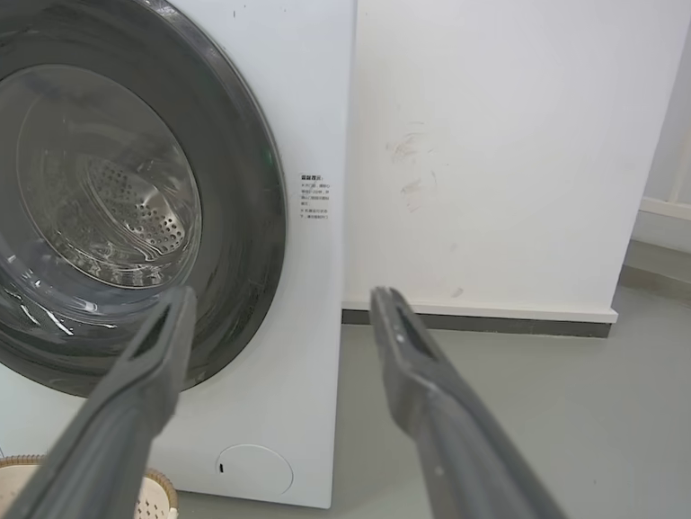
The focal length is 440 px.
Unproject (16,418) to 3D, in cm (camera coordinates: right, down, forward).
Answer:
(-50.5, 24.6, 60.1)

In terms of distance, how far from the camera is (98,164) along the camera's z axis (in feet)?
1.598

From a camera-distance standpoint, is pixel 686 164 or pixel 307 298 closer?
pixel 307 298

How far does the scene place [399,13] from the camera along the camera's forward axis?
0.935 metres

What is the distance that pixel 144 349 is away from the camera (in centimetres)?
8.7

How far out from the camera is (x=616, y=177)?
3.541ft

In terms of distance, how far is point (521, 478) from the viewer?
68 millimetres

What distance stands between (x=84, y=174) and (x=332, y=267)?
317 millimetres

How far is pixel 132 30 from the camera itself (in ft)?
1.236

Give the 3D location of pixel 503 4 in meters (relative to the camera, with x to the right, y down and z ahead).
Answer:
(0.306, -0.501, 0.936)

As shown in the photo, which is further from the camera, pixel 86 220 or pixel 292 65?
pixel 86 220

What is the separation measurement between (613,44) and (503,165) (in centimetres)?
29.7

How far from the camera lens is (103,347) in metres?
0.511

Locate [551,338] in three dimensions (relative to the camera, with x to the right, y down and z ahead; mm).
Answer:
(513, 201, 1204)

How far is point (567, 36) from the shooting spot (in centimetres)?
96.3

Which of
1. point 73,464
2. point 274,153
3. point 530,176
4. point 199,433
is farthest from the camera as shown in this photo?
point 530,176

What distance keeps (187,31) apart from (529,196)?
0.904 meters

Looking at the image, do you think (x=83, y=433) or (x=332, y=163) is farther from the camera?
(x=332, y=163)

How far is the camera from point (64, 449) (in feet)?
0.202

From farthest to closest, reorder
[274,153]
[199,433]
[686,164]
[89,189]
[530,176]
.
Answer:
[686,164], [530,176], [199,433], [89,189], [274,153]

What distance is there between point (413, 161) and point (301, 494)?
2.415ft

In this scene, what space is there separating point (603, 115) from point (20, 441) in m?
1.273

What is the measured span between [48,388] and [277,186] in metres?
0.421
